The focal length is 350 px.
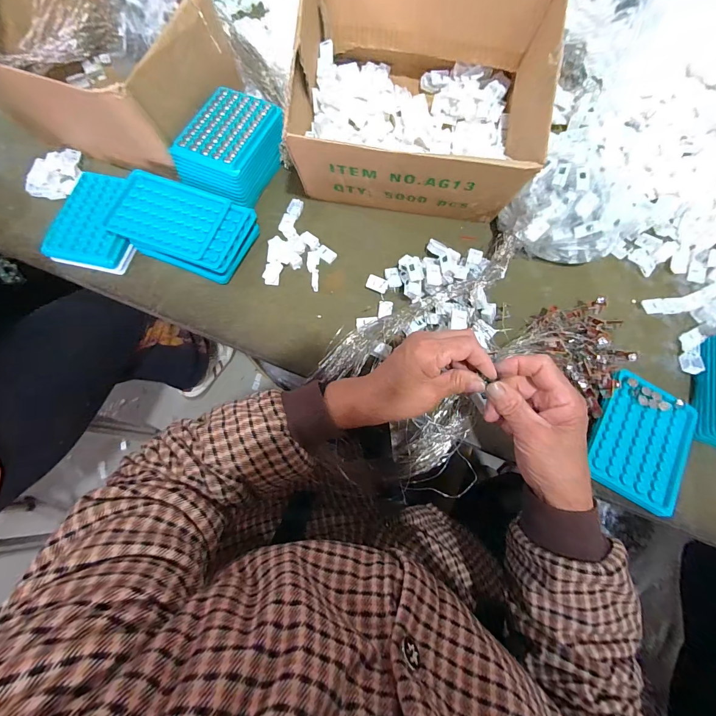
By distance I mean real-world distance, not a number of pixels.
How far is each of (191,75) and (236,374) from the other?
2.705ft

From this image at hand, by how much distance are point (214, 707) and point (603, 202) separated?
1.801 ft

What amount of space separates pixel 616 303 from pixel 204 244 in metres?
0.54

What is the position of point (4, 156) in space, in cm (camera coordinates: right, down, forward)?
(-51.9, -29.7, 50.8)

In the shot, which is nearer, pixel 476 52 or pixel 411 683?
pixel 411 683

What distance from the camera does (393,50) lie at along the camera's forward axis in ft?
1.48

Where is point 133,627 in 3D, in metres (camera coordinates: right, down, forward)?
(-0.120, 0.144, 0.185)

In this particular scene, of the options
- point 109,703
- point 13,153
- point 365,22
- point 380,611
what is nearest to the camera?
point 109,703

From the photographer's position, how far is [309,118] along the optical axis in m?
0.45

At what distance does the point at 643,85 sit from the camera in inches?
21.69

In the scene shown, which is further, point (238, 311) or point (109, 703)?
point (238, 311)

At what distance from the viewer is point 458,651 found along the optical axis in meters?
0.23

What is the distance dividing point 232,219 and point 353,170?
166mm

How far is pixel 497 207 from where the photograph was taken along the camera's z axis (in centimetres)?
43.7

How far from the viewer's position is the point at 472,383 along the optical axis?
1.044 feet

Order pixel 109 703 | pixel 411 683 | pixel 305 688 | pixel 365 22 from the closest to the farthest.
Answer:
pixel 109 703, pixel 305 688, pixel 411 683, pixel 365 22

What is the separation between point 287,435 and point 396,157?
0.31 meters

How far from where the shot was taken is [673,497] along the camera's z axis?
0.36 metres

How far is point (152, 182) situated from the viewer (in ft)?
1.44

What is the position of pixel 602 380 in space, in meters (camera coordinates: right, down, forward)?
(0.281, 0.026, 0.394)

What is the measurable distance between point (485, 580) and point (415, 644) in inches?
11.13

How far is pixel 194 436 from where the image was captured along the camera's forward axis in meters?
0.31

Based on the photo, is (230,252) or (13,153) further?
(13,153)
